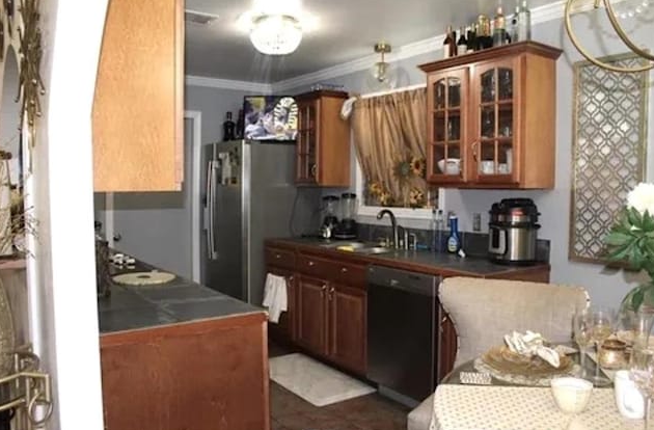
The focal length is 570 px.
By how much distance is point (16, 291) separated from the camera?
5.94ft

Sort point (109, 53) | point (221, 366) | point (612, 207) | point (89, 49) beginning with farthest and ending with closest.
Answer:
point (612, 207) → point (221, 366) → point (109, 53) → point (89, 49)

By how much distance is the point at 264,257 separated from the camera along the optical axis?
4.92 meters

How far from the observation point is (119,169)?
5.61 feet

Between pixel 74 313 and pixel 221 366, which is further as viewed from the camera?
pixel 221 366

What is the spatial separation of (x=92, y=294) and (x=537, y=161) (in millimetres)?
2658

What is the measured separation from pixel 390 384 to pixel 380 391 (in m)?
0.21

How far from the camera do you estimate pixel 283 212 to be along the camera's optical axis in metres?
5.07

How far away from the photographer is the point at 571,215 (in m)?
3.27

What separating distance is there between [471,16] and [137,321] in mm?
2671

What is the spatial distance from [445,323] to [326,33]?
6.91 feet

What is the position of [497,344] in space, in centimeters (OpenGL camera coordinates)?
(68, -51, -227)

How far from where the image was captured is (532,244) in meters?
3.38

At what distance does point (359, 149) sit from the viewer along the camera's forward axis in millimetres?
4816

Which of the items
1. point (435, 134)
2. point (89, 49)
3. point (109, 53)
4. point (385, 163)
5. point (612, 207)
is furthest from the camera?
point (385, 163)

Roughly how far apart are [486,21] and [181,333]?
2565mm

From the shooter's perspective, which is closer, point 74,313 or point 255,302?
point 74,313

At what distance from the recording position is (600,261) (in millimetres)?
3129

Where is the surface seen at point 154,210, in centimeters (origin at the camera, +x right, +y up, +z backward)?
(-166, 4, -552)

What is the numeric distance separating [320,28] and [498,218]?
1695mm

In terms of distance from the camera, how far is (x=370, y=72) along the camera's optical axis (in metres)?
4.70

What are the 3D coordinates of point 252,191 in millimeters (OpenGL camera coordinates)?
(-632, 199, -4879)

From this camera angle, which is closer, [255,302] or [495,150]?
[495,150]
